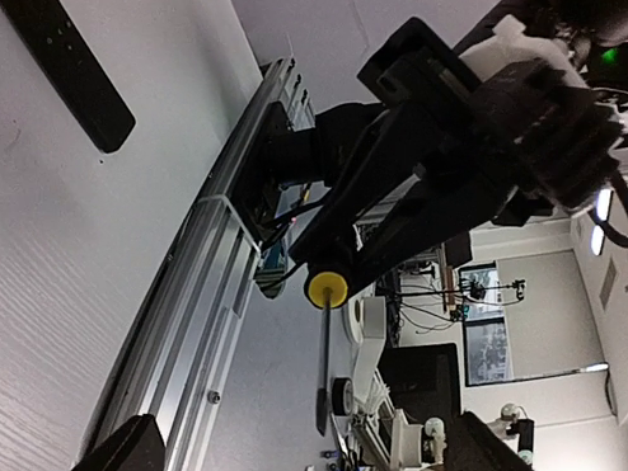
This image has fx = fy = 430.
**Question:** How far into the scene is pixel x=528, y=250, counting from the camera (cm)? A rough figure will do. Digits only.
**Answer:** 588

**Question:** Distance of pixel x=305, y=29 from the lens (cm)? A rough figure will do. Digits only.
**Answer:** 55

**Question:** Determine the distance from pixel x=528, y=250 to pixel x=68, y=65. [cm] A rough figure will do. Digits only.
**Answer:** 656

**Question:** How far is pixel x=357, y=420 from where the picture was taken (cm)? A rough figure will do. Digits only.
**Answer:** 72

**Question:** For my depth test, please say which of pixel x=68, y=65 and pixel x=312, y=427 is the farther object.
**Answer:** pixel x=312, y=427

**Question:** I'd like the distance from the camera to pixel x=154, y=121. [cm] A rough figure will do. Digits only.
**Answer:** 33

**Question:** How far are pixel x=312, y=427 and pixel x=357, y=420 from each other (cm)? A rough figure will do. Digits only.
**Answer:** 21

